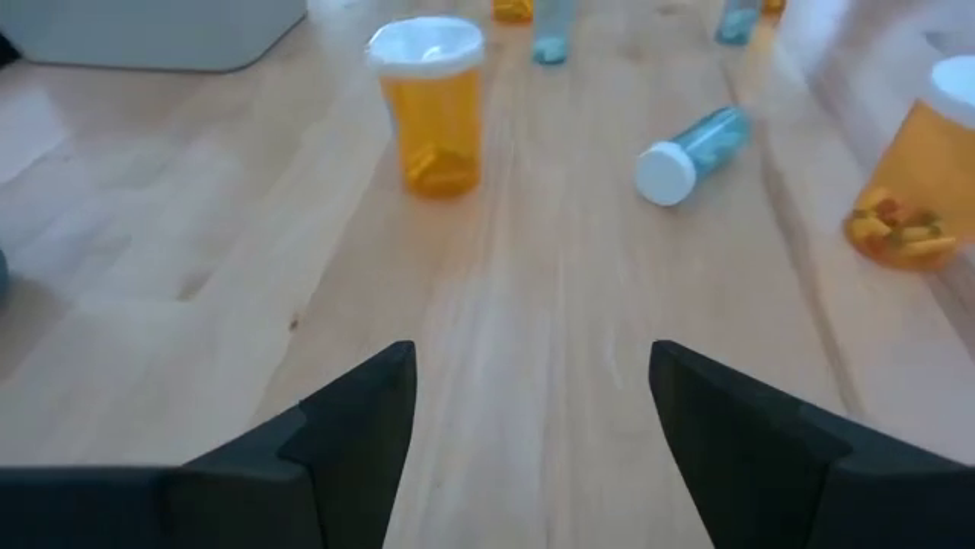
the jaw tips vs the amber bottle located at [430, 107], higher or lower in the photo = lower
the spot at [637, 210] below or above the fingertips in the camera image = above
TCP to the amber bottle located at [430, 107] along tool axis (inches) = 4.3
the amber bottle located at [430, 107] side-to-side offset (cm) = 3.5 left
